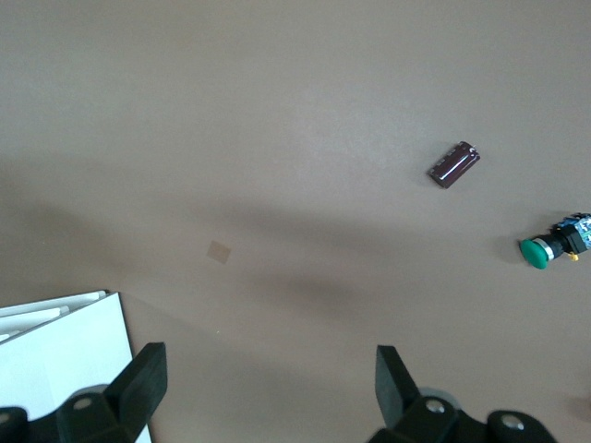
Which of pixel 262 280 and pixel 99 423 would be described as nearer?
pixel 99 423

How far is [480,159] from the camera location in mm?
427

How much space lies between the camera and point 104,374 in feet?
1.531

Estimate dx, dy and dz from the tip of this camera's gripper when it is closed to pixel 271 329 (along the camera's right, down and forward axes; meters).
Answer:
(-0.025, 0.087, 0.331)

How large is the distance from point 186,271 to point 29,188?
0.879ft

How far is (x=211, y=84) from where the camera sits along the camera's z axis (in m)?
0.462

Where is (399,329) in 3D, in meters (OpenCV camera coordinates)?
(0.133, 0.140, 0.469)

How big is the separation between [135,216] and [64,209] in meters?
0.113

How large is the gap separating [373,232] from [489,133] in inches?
7.10

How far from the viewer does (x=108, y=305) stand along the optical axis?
493mm

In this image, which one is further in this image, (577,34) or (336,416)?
(336,416)

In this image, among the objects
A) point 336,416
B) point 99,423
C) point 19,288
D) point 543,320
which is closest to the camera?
point 99,423

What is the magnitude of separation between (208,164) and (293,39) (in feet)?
0.629

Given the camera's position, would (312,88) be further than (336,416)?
No

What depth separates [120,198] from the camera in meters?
0.502

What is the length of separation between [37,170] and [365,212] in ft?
1.549

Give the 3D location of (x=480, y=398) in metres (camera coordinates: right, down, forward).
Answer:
(0.240, 0.231, 0.466)

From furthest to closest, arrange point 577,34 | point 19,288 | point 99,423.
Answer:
point 19,288, point 577,34, point 99,423

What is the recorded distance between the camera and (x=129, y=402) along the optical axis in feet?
0.385

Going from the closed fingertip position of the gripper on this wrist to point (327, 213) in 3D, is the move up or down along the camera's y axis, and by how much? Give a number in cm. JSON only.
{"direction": "up", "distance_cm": 7.2}

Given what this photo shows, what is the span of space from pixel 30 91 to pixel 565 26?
686mm

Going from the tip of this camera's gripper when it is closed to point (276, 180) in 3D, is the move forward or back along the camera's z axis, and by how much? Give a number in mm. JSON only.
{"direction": "forward", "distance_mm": 302}

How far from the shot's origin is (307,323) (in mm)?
486

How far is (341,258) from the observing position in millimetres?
467

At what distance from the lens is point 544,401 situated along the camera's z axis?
454 millimetres

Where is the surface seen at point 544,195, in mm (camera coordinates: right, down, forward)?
(294, -33, 422)

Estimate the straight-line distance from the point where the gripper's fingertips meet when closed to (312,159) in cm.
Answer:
32.5
